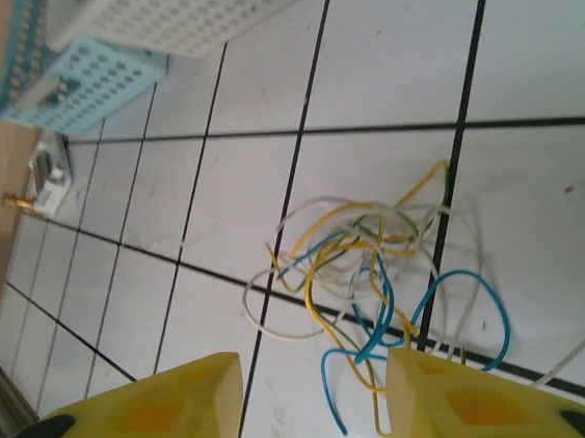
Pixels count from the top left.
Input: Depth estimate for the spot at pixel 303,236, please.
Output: 23.6 centimetres.
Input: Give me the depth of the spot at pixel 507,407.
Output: 6.6 centimetres.
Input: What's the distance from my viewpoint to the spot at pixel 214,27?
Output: 29.0 centimetres.
